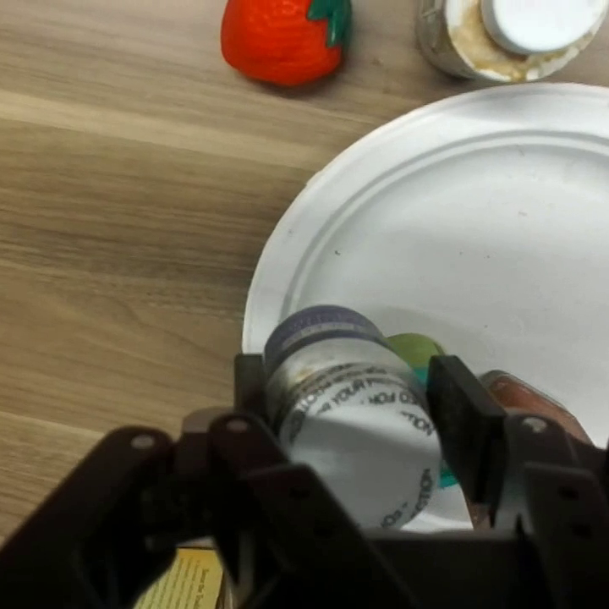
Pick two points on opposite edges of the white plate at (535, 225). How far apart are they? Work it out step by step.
True size: about 12.2 cm
Opposite edges: (508, 369), (582, 85)
Apparent size = sqrt((582 - 508)^2 + (369 - 85)^2) = 293 px
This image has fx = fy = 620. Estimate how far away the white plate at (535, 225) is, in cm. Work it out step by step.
Distance from the camera = focal length * true size / apparent size = 620 * 12.2 / 293 = 25.8 cm
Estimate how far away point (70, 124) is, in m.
0.271
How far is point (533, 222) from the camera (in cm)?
25.4
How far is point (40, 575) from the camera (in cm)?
8.5
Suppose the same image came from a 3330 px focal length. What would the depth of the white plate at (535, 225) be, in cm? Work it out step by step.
Distance from the camera = focal length * true size / apparent size = 3330 * 12.2 / 293 = 138.7 cm
